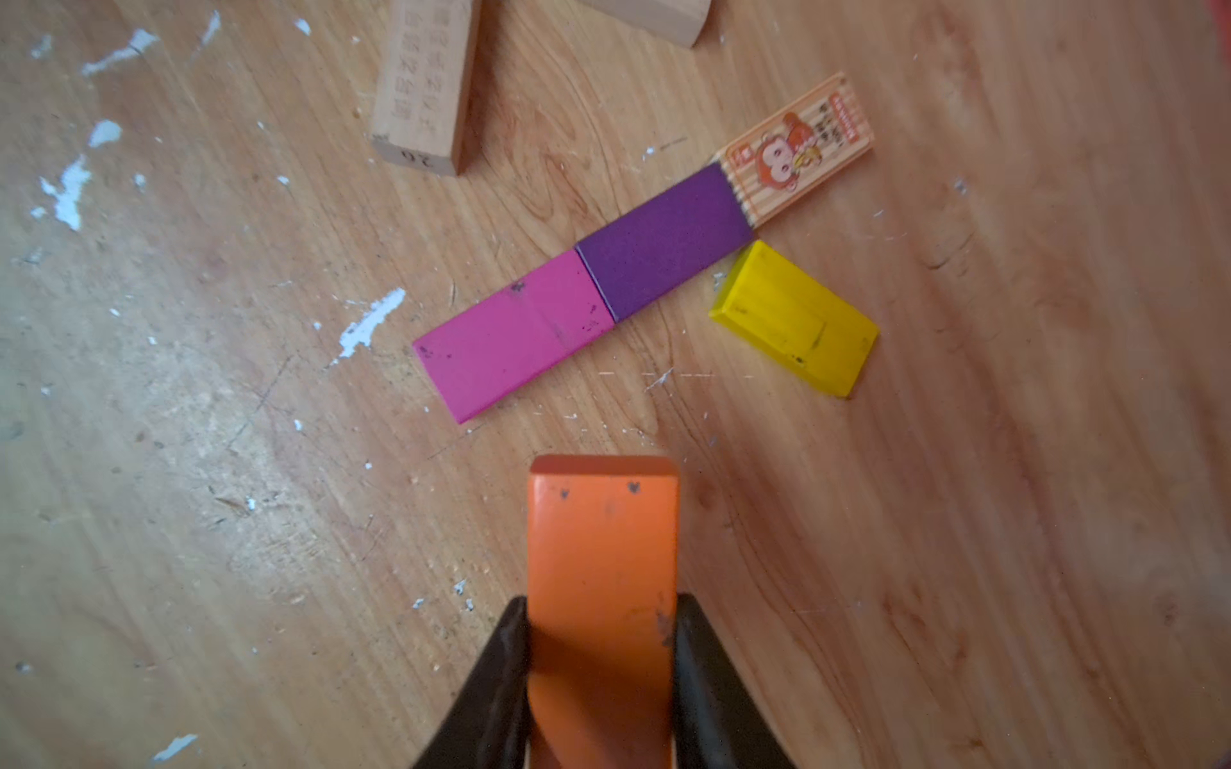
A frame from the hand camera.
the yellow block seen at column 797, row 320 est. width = 32 mm.
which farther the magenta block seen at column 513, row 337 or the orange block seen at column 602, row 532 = The magenta block.
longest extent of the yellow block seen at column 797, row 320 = 63 mm.
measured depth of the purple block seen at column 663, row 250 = 152 mm.
